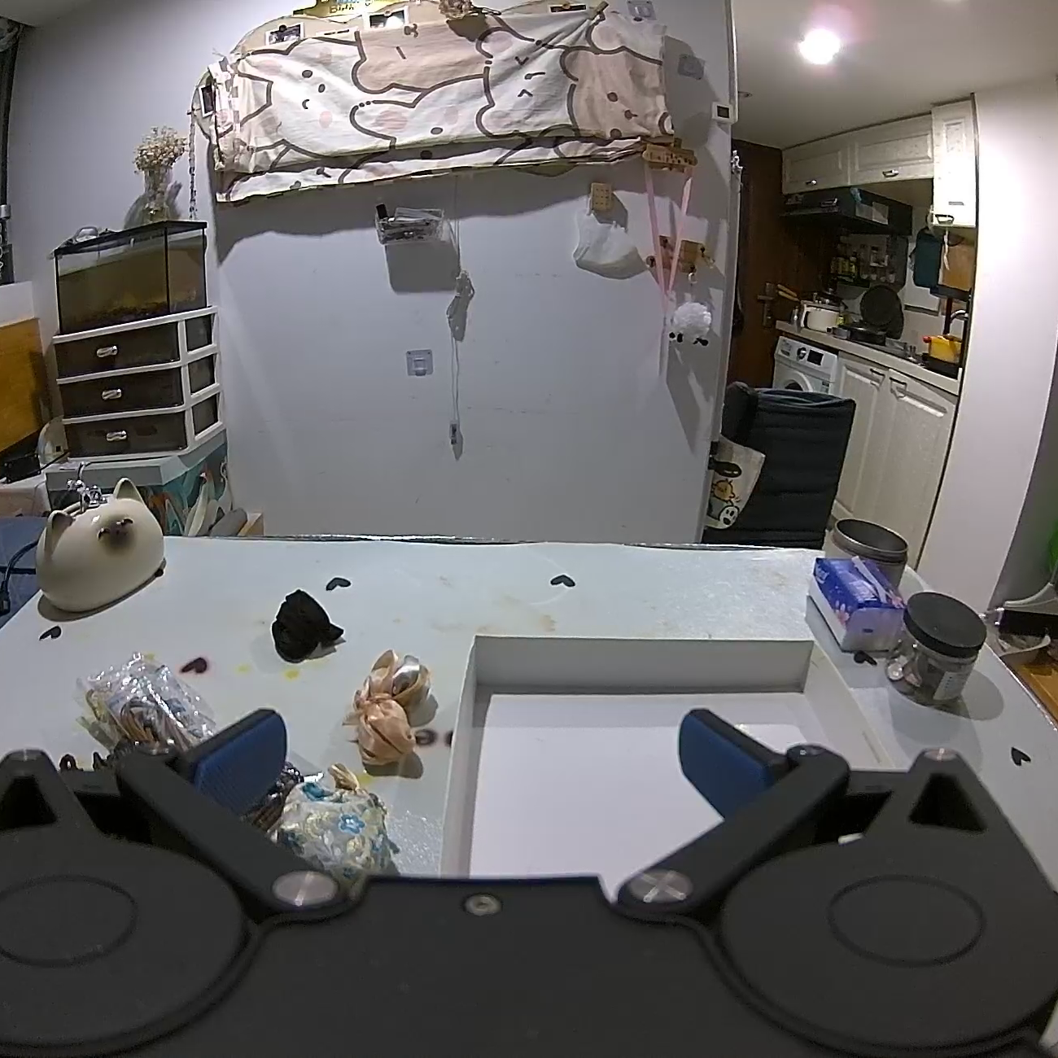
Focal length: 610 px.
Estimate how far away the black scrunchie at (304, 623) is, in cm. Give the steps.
Physical size ≈ 6.3 cm
Edge pixels: (279, 607), (322, 655)
Size in the image = √((322 - 279)² + (655 - 607)²) = 64 px
Distance = focal length · physical size / size in the image = 610 · 6.3 / 64 = 60.0 cm
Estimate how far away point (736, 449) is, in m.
1.373
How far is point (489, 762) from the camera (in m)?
0.444
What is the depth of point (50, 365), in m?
1.220
